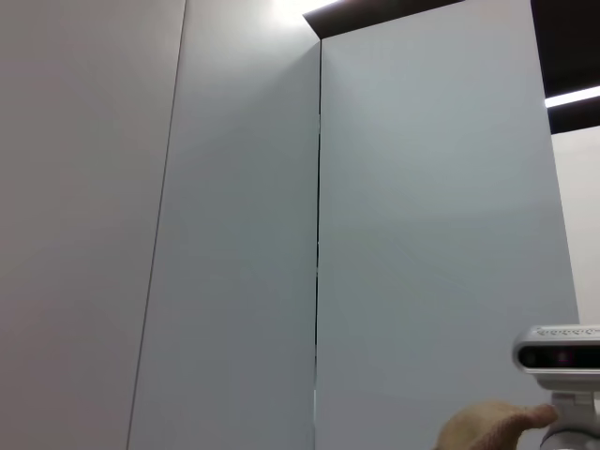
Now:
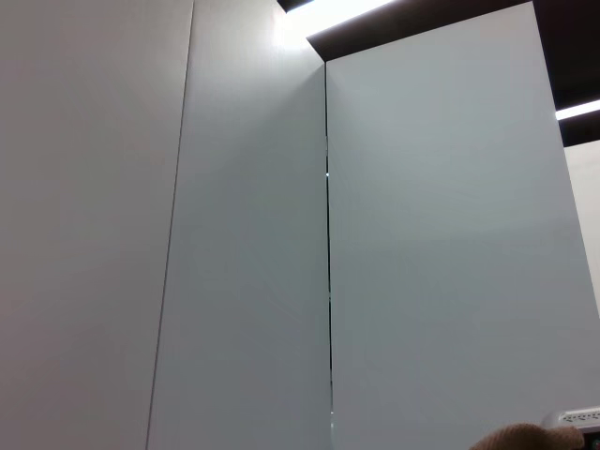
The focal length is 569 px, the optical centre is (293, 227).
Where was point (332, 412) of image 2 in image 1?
[315, 383]
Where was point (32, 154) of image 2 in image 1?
[24, 121]
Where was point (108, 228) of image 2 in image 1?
[98, 197]
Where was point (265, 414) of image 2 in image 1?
[249, 383]
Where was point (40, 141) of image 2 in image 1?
[33, 109]
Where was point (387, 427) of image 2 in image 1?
[367, 399]
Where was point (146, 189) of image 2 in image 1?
[137, 161]
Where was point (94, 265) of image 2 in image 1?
[84, 233]
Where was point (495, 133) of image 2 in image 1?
[485, 116]
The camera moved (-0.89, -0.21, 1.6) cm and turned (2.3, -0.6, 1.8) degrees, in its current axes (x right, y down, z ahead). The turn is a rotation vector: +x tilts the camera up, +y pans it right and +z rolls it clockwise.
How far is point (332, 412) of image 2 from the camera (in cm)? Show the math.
In image 1: (315, 383)
Lens distortion: small
Without the rotation = (315, 383) rotated by (-2.3, 0.6, -1.8) degrees = (327, 407)
Shift in x = 327 - 332 = -5 px, too small to triangulate
Estimated depth: about 98.2 cm
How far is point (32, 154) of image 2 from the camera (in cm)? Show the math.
In image 1: (24, 121)
Lens distortion: small
Without the rotation = (24, 121) rotated by (-2.3, 0.6, -1.8) degrees = (30, 153)
Shift in x = 30 - 32 = -2 px, too small to triangulate
Estimated depth: about 52.1 cm
